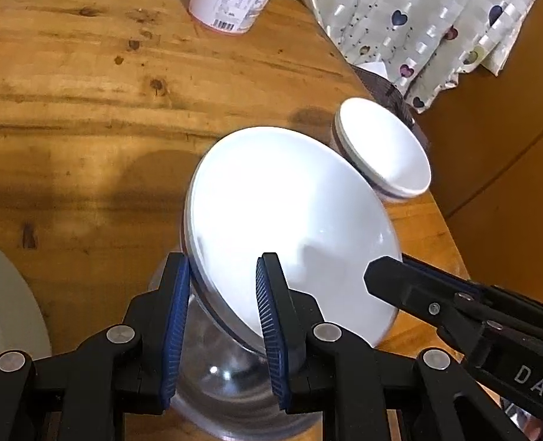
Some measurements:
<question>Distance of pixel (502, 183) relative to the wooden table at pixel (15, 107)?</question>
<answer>108.1 cm</answer>
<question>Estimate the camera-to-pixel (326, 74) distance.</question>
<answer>47.0 cm</answer>
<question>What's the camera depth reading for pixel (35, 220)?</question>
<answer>19.6 cm</answer>
